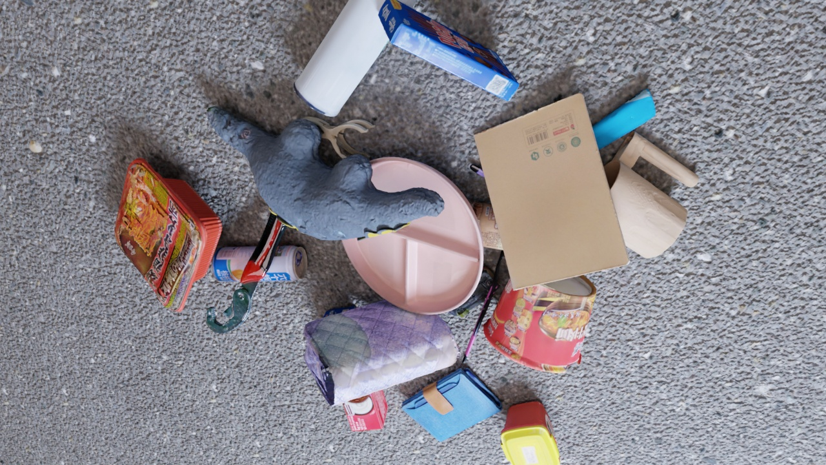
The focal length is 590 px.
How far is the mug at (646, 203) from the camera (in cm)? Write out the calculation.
Edges: (604, 168), (685, 225)
Physical size across the line of sight ≈ 12.3 cm
Size in the image = √((685 − 604)² + (225 − 168)²) = 99 px
Distance from the camera = focal length × physical size ÷ size in the image = 590 × 12.3 ÷ 99 = 73.3 cm
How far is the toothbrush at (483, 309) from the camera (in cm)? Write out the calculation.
Edges: (503, 251), (462, 365)
Physical size across the line of sight ≈ 16.8 cm
Size in the image = √((503 − 462)² + (365 − 251)²) = 121 px
Distance from the camera = focal length × physical size ÷ size in the image = 590 × 16.8 ÷ 121 = 81.9 cm
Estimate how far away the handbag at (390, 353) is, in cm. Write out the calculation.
Edges: (310, 371), (447, 324)
Physical size across the line of sight ≈ 20.4 cm
Size in the image = √((447 − 310)² + (371 − 324)²) = 145 px
Distance from the camera = focal length × physical size ÷ size in the image = 590 × 20.4 ÷ 145 = 83.0 cm
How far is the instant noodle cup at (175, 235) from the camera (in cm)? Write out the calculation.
Edges: (118, 207), (209, 267)
Physical size across the line of sight ≈ 15.8 cm
Size in the image = √((209 − 118)² + (267 − 207)²) = 109 px
Distance from the camera = focal length × physical size ÷ size in the image = 590 × 15.8 ÷ 109 = 85.5 cm
